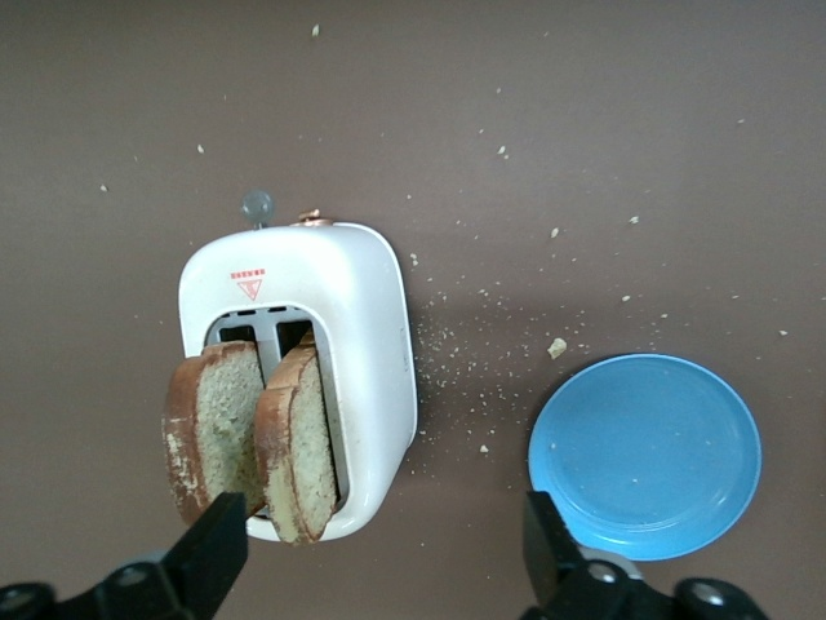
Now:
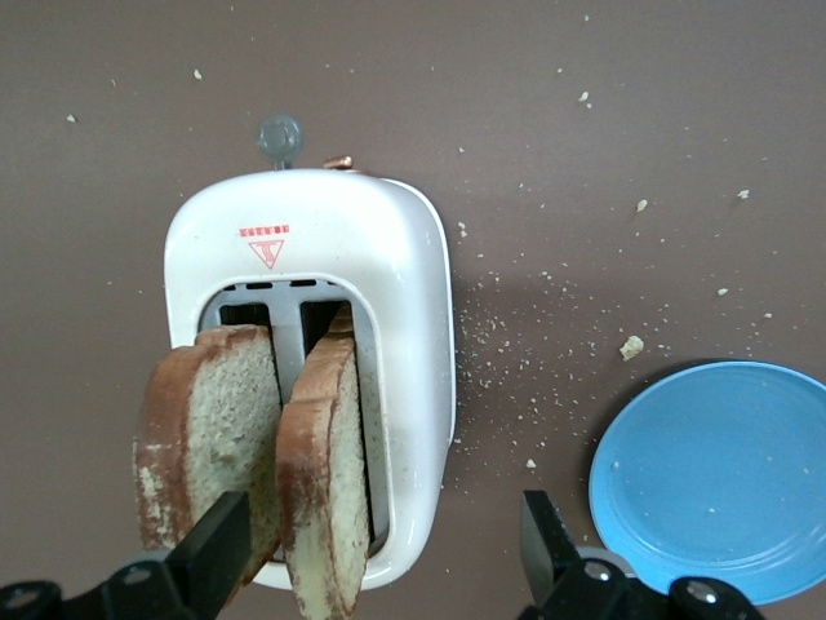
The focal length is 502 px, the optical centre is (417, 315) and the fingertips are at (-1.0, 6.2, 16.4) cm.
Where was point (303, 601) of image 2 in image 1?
[278, 524]
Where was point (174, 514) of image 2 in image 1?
[190, 463]
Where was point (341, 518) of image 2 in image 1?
[306, 473]
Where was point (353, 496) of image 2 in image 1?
[318, 461]
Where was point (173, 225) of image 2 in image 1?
[184, 272]
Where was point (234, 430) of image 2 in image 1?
[229, 413]
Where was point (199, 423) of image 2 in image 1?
[204, 405]
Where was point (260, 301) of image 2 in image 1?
[247, 324]
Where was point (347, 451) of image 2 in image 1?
[312, 428]
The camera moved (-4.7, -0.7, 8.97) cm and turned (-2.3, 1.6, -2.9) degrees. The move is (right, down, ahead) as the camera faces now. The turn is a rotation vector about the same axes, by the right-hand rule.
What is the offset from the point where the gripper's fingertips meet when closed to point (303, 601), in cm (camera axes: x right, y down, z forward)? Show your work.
Same point in image 1: (278, 524)
Lens distortion: small
With the camera's turn undone = (278, 524) rotated by (2.3, -1.6, 2.9) degrees = (255, 495)
Parallax in y = 495 − 601 = -106 px
Pixels from centre = 495 − 315 = 180 px
Depth = (focal length × move down − pixels from centre × move ahead) / parallax = (502 × (-0.7) − 180 × 8.97) / (-106) = (-351.4 − 1614.6) / (-106) = -1966 / (-106) = 18.5 cm
Right of the camera = (x − centre x) × depth / focal length = (303 − 417) × 18.5 / 502 = -4.2 cm
Down from the camera = (y − centre y) × depth / focal length = (601 − 315) × 18.5 / 502 = 10.5 cm
From the fingertips = (right, down, depth) − fingertips = (-4.2, 10.5, 18.5) − (-1.0, 6.2, 16.4) = (-3.2, 4.3, 2.1) cm
Between the fingers? no
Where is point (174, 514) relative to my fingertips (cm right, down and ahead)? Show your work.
Same point in image 1: (190, 463)
Lens distortion: small
With the camera's turn undone = (190, 463) rotated by (2.3, -1.6, 2.9) degrees = (169, 431)
Parallax in y = 431 − 514 = -83 px
Pixels from centre = 431 − 315 = 116 px
Depth = (focal length × move down − pixels from centre × move ahead) / parallax = (502 × (-0.7) − 116 × 8.97) / (-83) = (-351.4 − 1040.52) / (-83) = -1391.92 / (-83) = 16.8 cm
Right of the camera = (x − centre x) × depth / focal length = (174 − 417) × 16.8 / 502 = -8.1 cm
Down from the camera = (y − centre y) × depth / focal length = (514 − 315) × 16.8 / 502 = 6.7 cm
From the fingertips = (right, down, depth) − fingertips = (-8.1, 6.7, 16.8) − (-1.0, 6.2, 16.4) = (-7.1, 0.5, 0.4) cm
Between the fingers? no
